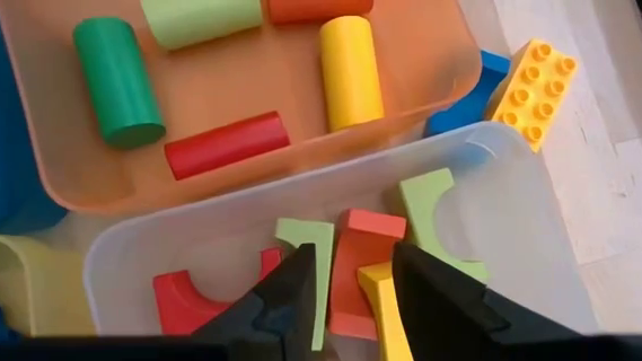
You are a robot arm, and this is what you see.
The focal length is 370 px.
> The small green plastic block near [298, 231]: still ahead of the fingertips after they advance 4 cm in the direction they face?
yes
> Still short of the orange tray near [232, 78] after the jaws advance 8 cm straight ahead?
yes
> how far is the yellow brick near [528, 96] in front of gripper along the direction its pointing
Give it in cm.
11.9 cm
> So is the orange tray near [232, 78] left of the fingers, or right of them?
left
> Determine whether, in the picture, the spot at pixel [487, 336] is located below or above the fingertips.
below
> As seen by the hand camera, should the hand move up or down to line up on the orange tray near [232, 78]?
up
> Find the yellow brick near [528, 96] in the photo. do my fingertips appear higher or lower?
lower
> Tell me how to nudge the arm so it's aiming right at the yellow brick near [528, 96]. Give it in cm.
right: 10.9 cm, then up: 4.0 cm
